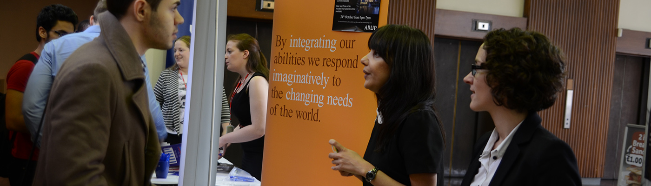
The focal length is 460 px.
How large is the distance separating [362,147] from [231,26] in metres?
3.53

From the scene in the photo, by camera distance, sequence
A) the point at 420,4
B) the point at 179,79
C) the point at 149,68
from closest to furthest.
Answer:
the point at 149,68
the point at 179,79
the point at 420,4

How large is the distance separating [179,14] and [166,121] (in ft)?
0.99

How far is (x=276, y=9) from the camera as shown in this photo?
2.51 meters

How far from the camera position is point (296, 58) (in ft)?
7.93

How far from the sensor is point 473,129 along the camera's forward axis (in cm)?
633

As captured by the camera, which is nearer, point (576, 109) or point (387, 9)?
point (387, 9)

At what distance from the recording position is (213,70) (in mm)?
1607

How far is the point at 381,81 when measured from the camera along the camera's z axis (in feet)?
5.55

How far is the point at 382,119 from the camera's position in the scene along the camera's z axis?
1678 mm

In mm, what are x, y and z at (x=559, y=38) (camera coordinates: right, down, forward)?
(3275, -766, 6383)

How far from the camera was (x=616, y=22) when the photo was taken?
21.7ft

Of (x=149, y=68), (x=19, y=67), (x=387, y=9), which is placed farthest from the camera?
(x=387, y=9)

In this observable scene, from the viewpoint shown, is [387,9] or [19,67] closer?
[19,67]

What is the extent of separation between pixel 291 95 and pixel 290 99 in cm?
2

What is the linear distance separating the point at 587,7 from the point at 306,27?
223 inches

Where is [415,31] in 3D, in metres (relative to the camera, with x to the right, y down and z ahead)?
(0.32, -0.22, 1.64)

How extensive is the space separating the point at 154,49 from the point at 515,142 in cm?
94

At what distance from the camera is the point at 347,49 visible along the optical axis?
2215 mm

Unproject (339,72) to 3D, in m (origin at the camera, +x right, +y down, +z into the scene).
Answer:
(0.07, -0.10, 2.25)

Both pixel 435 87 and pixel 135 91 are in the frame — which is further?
pixel 435 87

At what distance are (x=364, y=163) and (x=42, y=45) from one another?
3.36 ft

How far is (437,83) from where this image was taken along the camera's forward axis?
18.2ft
